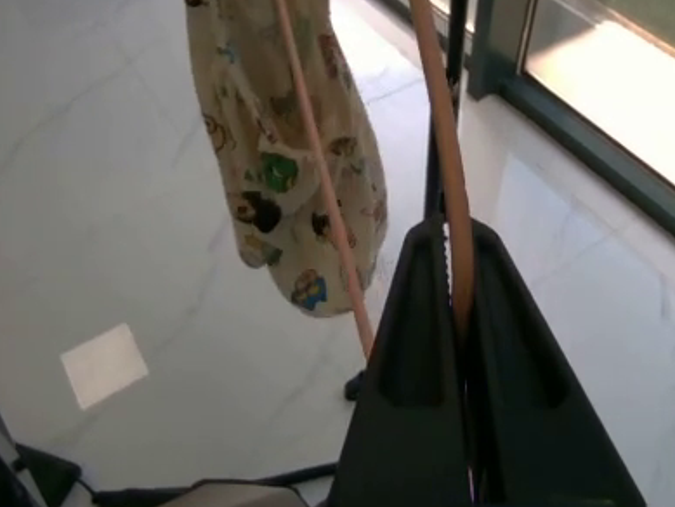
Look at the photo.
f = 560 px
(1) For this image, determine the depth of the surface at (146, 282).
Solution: 4.5 ft.
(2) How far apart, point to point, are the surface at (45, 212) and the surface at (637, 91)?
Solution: 5.0 ft.
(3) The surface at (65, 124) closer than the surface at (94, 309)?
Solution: No.
